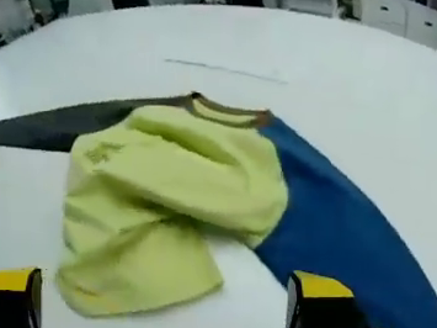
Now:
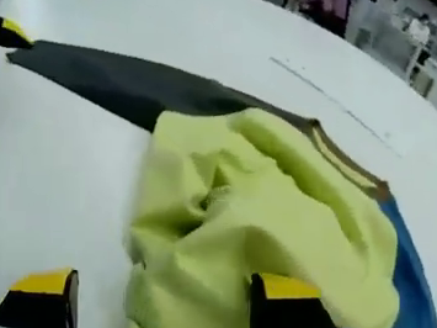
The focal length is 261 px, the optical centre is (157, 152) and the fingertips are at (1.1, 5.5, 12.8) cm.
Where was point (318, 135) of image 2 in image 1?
[198, 102]
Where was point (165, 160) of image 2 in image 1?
[75, 167]
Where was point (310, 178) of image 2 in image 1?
[185, 136]
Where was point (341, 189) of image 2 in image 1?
[215, 135]
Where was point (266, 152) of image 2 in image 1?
[153, 133]
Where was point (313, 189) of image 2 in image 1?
[192, 144]
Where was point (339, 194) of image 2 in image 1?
[212, 139]
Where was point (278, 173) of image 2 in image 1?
[163, 143]
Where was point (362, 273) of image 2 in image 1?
[243, 185]
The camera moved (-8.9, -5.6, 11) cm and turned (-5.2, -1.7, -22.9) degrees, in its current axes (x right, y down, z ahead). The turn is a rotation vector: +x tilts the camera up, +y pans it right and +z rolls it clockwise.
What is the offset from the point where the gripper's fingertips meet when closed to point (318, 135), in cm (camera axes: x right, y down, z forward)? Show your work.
Match in image 1: (198, 102)
Lens distortion: too large to triangulate
Depth by eye ≈ 26.8 cm
Right of the camera ≈ 19.0 cm
Down from the camera ≈ -2.1 cm
Offset = (right, down, depth) - fingertips = (19.0, -2.1, 26.8) - (1.1, 5.5, 12.8) = (17.9, -7.6, 14.0) cm
Between the fingers? no
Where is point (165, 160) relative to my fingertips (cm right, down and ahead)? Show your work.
Match in image 1: (75, 167)
Lens distortion: small
Without the rotation = (75, 167) rotated by (5.2, 1.7, 22.9) degrees = (88, 112)
Shift in x = 88 - 165 = -77 px
Pixels from centre = 88 - 157 = -69 px
Depth = (focal length * move right - pixels from centre * move ahead) / shift = (261 * (-8.9) - (-69) * 11) / (-77) = (-2322.9 - (-759)) / (-77) = -1563.9 / (-77) = 20.3 cm
Right of the camera = (x - centre x) * depth / focal length = (165 - 157) * 20.3 / 261 = 0.6 cm
Down from the camera = (y - centre y) * depth / focal length = (160 - 152) * 20.3 / 261 = 0.6 cm
Offset = (right, down, depth) - fingertips = (0.6, 0.6, 20.3) - (1.1, 5.5, 12.8) = (-0.5, -4.9, 7.5) cm
Between the fingers? no
